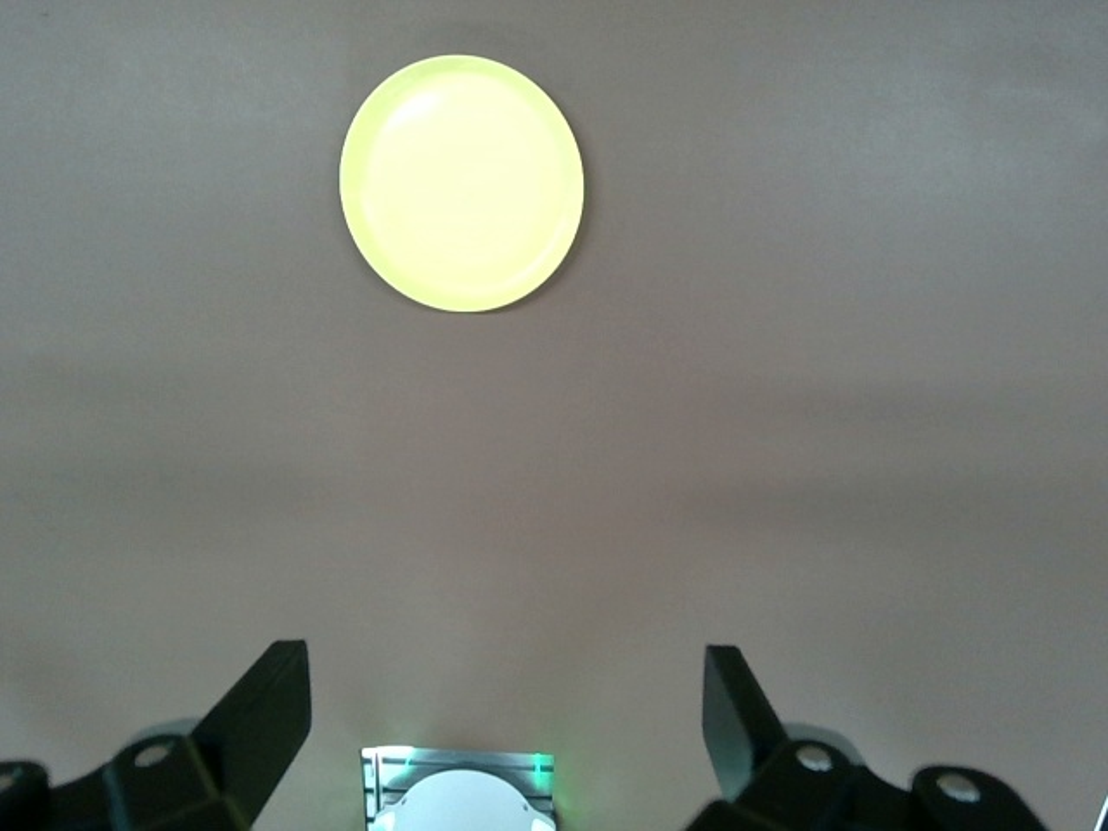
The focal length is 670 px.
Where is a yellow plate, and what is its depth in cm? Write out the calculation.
Location: (459, 168)
Endpoints: (461, 56), (461, 310)
Apparent size = 310 − 56 = 254 px
Real size ≈ 18.6 cm
Depth = focal length × real size ÷ apparent size = 670 × 18.6 ÷ 254 = 49.1 cm
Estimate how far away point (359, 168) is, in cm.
51.0
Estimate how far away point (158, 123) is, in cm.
51.1
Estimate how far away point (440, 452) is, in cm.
58.5
